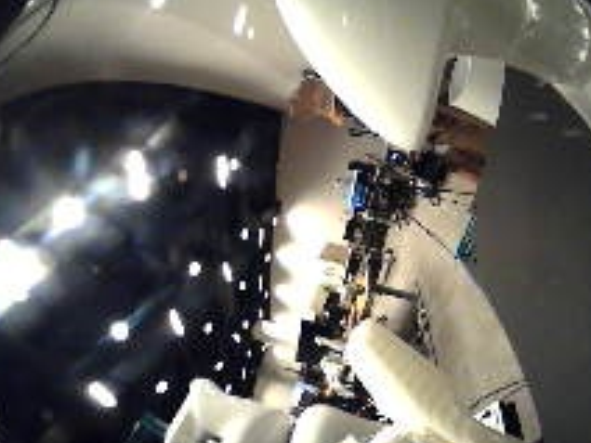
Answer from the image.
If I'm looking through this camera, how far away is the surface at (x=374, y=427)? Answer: By my estimate, the surface at (x=374, y=427) is 0.20 metres from the camera.
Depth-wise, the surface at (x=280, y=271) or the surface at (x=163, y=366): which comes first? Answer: Checking the surface at (x=280, y=271) against the surface at (x=163, y=366), the one with less depth is the surface at (x=163, y=366).
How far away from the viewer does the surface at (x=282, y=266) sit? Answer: The image puts the surface at (x=282, y=266) at a depth of 6.42 metres.
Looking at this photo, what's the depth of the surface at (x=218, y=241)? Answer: From the lens, the surface at (x=218, y=241) is about 4.54 metres away.
